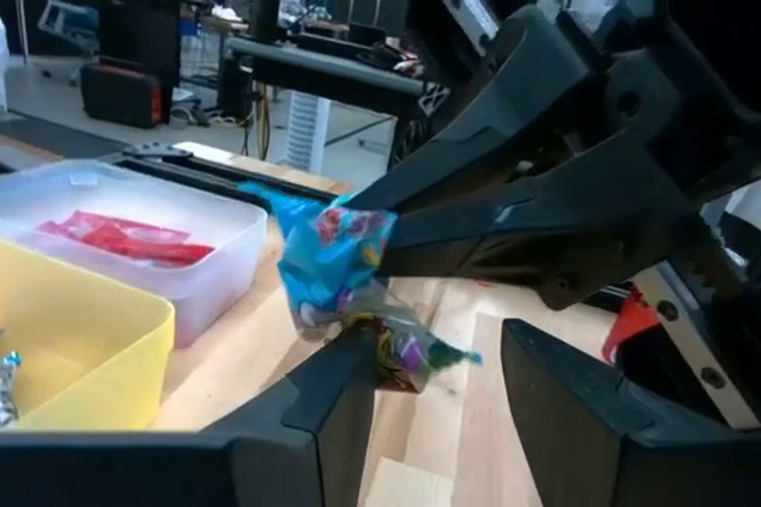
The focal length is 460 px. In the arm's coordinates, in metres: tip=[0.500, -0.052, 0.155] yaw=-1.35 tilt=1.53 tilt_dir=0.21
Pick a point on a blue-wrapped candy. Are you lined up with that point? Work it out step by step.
Blue-wrapped candy: at (327, 254)
Spot straight below the gripper: below the image
Offset right in the image ≈ -0.030 m
Offset up in the image ≈ 0.000 m
Image right, in the arm's axes = (cos(yaw), sin(yaw)) = (cos(-1.35), sin(-1.35)) = (0.219, -0.976)
Image up, in the arm's axes = (-sin(yaw), cos(yaw)) = (0.976, 0.219)
Move = offset right · image right + offset up · image up = -0.030 · (0.219, -0.976) + 0.000 · (0.976, 0.219) = (-0.007, 0.029) m
New position = tip + move = (0.500, -0.052) + (-0.007, 0.029) = (0.493, -0.023) m
Length of the move = √((-0.007)² + 0.029²) = 0.030 m
Lined up (within 0.02 m)? 0.030 ≥ 0.02, so no
